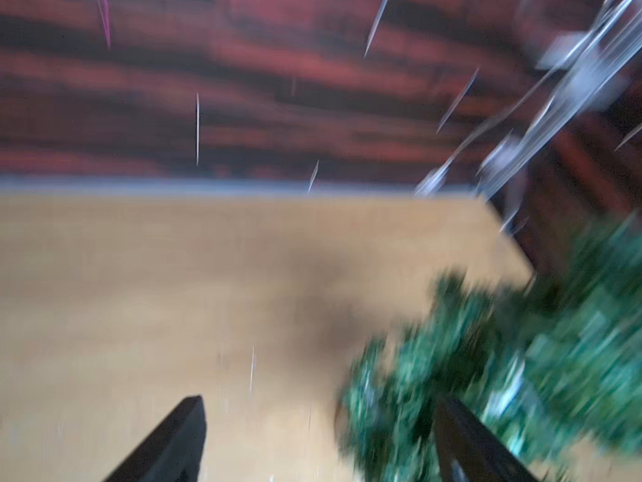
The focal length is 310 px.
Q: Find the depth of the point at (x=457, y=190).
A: 0.835 m
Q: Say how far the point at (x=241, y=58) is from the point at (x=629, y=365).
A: 0.446 m
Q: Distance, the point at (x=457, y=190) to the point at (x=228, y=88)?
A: 0.646 m
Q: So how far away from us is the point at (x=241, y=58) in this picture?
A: 0.395 m
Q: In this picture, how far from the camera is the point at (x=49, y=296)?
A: 0.388 m
